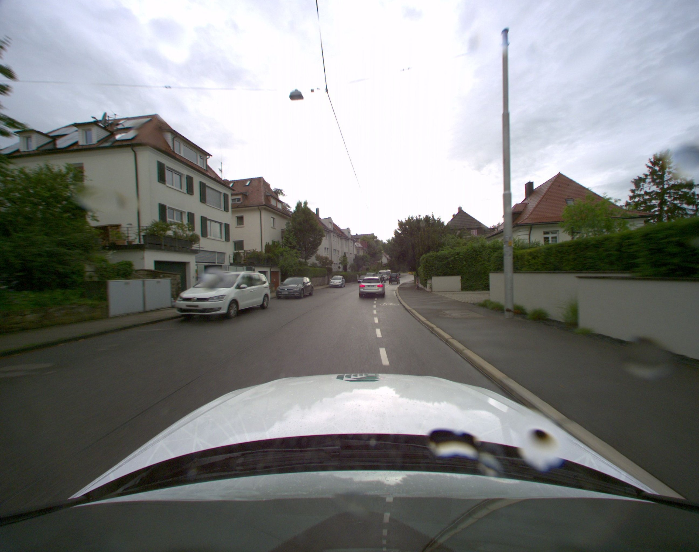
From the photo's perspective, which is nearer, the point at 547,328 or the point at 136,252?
the point at 547,328

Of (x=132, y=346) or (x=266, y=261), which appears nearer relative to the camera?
(x=132, y=346)

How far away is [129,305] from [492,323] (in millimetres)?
12283

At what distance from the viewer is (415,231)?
2954 cm

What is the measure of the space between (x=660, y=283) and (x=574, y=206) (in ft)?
68.7

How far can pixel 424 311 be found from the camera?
9931 millimetres

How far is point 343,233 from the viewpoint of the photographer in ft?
206

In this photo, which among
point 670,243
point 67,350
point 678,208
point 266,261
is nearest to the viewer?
point 670,243

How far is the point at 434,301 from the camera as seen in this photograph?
1317 cm

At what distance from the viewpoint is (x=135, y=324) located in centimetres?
757

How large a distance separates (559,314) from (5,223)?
686 inches

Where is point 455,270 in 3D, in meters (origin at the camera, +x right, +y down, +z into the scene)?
(8.03, -0.33, 20.72)

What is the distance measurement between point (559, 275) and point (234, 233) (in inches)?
1297

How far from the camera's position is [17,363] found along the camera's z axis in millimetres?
4366

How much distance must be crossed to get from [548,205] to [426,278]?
1400cm

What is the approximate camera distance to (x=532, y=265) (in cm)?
925

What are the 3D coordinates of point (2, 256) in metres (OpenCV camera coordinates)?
(-9.97, -0.51, 7.41)

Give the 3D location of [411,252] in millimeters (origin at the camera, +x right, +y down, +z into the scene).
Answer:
(6333, -2455, 29181)

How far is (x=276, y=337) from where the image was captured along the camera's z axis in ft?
20.5

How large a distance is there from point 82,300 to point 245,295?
476cm

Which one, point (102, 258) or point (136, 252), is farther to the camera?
point (136, 252)

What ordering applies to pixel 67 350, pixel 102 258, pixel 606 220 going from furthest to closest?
pixel 606 220 → pixel 102 258 → pixel 67 350

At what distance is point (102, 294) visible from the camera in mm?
8860
